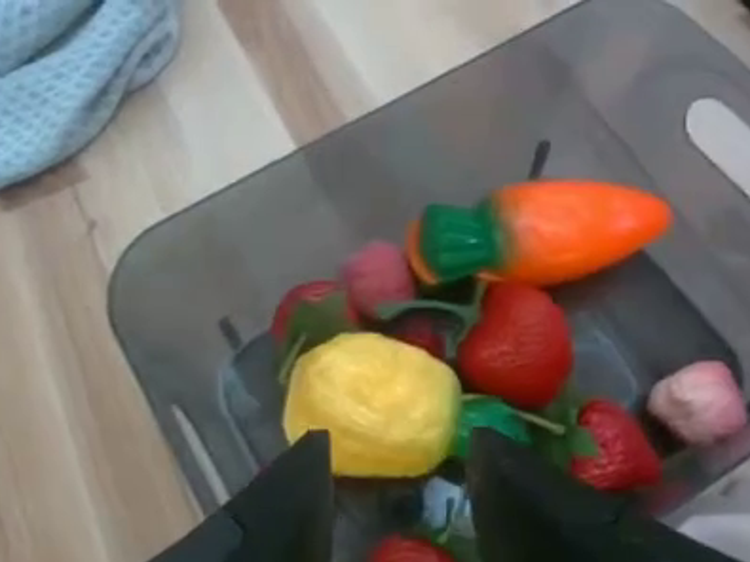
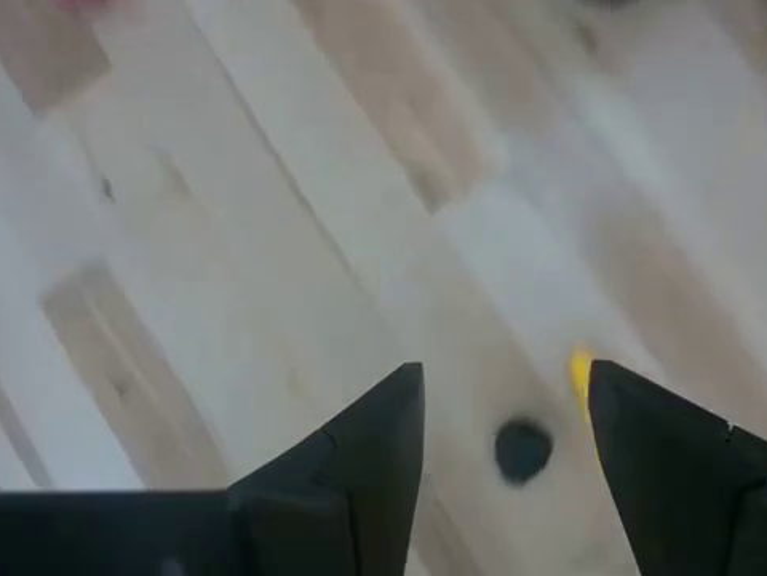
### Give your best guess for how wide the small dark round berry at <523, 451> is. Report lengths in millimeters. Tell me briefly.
Just about 24 mm.

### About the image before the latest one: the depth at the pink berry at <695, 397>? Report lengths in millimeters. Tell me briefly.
Estimated at 205 mm.

